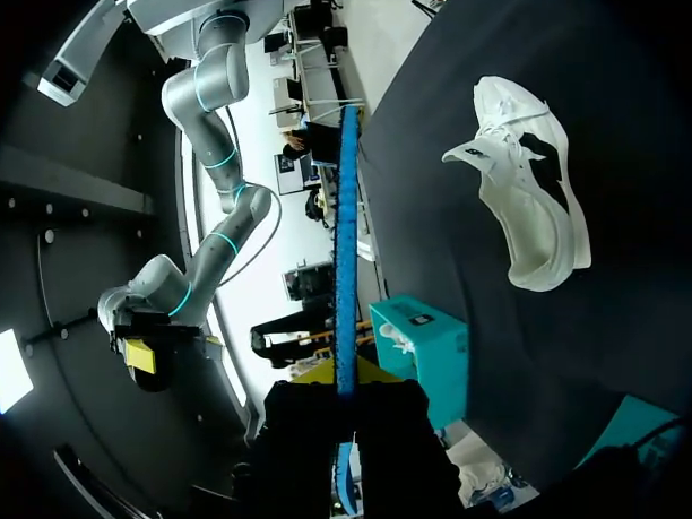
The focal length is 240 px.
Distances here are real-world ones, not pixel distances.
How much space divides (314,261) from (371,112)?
6.904 ft

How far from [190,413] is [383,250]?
143.11 inches

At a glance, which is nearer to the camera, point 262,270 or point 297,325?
point 297,325

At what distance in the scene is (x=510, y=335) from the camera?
13.42 inches

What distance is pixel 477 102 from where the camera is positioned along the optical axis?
24.4 cm

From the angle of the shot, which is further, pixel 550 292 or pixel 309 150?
pixel 309 150

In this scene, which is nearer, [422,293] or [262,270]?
[422,293]

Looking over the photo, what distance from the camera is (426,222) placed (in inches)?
22.86

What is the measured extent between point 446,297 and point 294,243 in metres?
2.861

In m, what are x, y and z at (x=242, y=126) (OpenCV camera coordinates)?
(-1.588, -2.065, 3.016)

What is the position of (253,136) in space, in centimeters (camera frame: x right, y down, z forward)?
(-138.1, -186.0, 305.9)

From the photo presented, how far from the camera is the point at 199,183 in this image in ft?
9.701

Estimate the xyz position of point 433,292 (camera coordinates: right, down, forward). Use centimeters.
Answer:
(24.1, 8.9, 62.2)

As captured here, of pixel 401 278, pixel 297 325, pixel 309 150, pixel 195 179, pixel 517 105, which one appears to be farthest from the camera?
pixel 195 179

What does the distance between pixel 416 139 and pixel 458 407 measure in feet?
2.284

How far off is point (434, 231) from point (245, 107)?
3.841 meters

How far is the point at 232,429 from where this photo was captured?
9.109ft

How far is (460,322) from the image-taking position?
0.496 metres

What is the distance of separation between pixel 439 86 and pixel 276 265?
3108mm

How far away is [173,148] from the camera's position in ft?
8.167

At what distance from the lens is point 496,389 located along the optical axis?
0.375 meters

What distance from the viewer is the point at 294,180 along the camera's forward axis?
3095mm

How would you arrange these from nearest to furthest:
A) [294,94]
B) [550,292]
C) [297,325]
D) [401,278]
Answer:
[550,292], [401,278], [297,325], [294,94]
